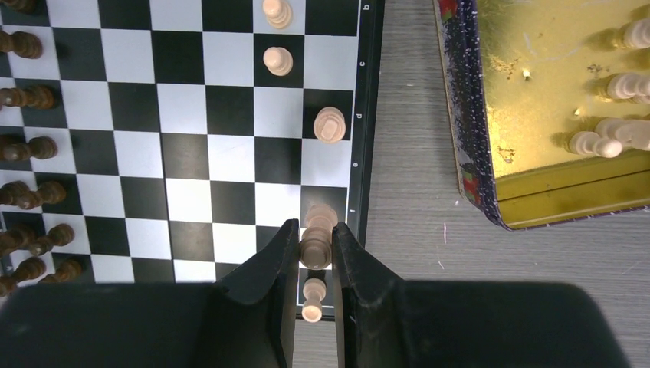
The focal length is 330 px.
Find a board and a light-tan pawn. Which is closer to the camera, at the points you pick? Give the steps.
Board: at (192, 161), depth ≈ 22.5 cm
Light-tan pawn: at (330, 119), depth ≈ 16.2 cm
Comparison: 16.2 < 22.5
Answer: light-tan pawn
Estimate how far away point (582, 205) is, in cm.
20.4
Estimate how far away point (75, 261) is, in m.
0.251
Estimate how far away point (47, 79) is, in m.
0.214
